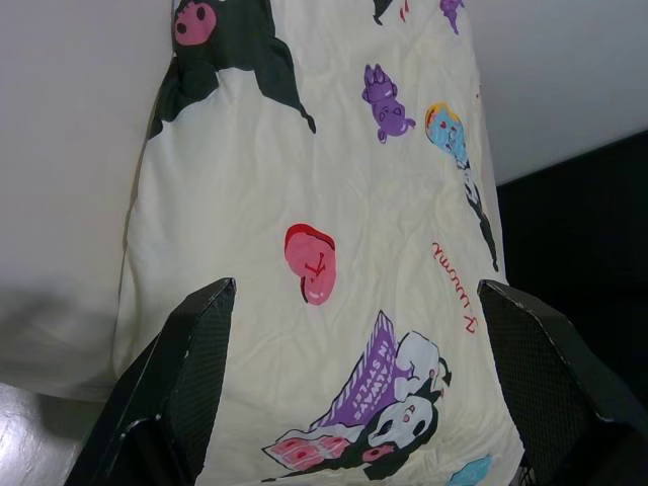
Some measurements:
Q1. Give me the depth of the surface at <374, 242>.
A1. 454 millimetres

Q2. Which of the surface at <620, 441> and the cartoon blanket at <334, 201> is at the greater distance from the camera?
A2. the cartoon blanket at <334, 201>

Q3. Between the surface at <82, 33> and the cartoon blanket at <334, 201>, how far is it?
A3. 254 millimetres

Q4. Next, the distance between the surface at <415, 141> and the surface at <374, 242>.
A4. 227 millimetres

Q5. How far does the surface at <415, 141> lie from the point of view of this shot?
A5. 604 millimetres

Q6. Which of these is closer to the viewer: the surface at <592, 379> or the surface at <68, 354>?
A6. the surface at <592, 379>

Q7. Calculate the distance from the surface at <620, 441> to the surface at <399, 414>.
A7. 410 millimetres

